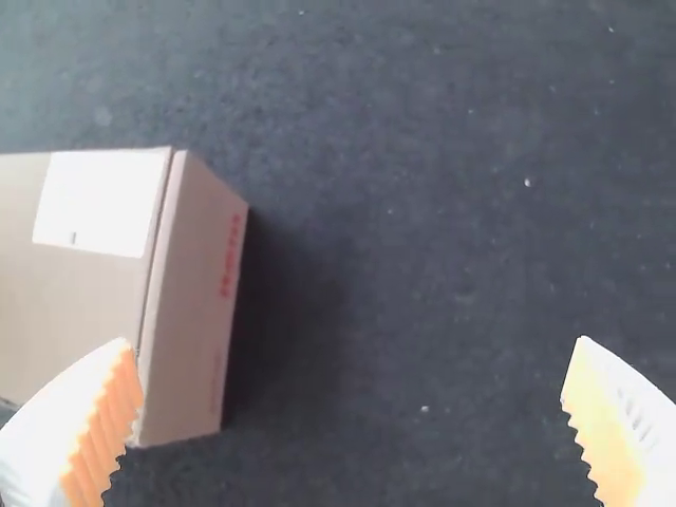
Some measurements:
Less than 500 millimetres from the camera: is that where point (21,102) is? Write 1 for yes and 0 for no. 1
Less than 100 millimetres from the camera: is that where point (100,260) is? Write 1 for yes and 0 for no. 0
Less than 600 millimetres from the camera: is that where point (475,50) is? Write 1 for yes and 0 for no. 1
Less than 500 millimetres from the camera: is that where point (526,193) is? Write 1 for yes and 0 for no. 1
Less than 200 millimetres from the camera: is that where point (58,104) is? Write 1 for yes and 0 for no. 0
Less than 120 millimetres from the camera: is that where point (533,481) is? Write 1 for yes and 0 for no. 0
